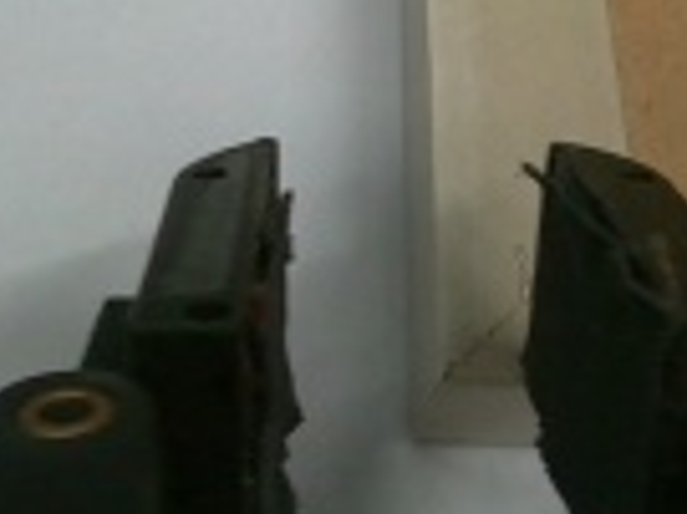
Q: Estimate the distance from the camera to point 338,78.
A: 5.8 in.
Q: Estimate depth: point 114,119.
A: 5.6 in.
Q: Less than 3 in from the camera: is that where point 114,216 is?
A: No.
Q: please estimate depth for point 150,358
A: 2.9 in.
Q: How far apart are point 114,119 and point 114,216 in real space, point to point?
A: 0.6 in.
